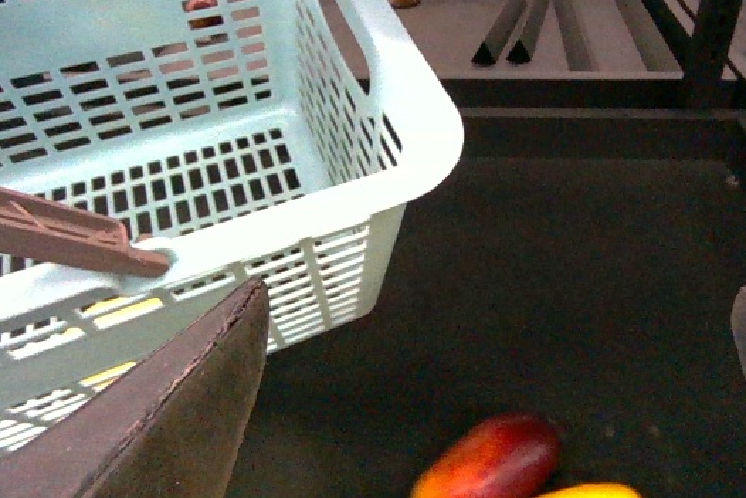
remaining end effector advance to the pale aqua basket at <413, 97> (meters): 0.150
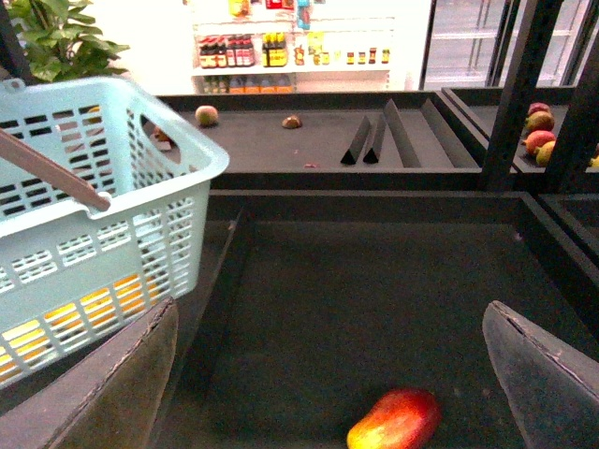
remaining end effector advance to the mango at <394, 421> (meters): 0.177
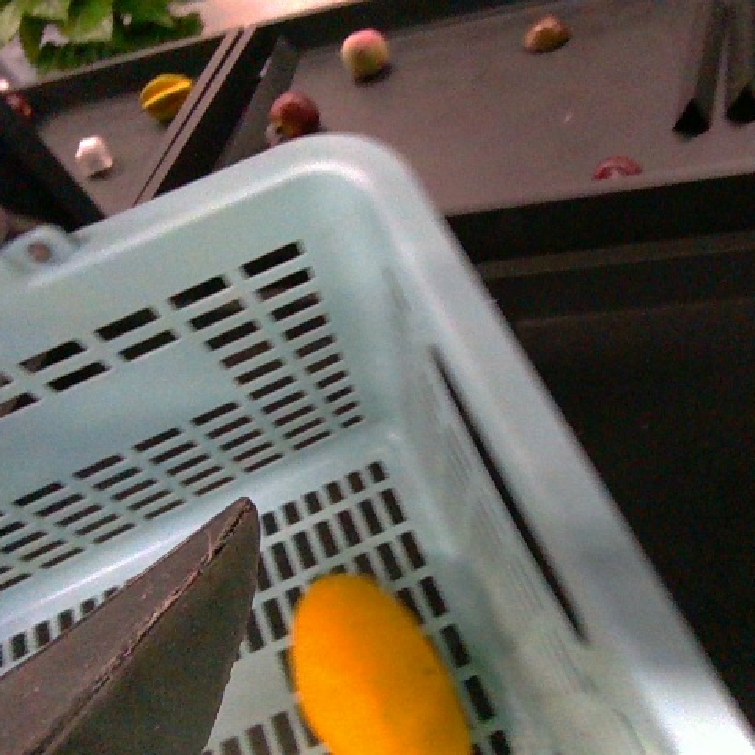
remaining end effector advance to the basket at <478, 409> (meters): 0.071
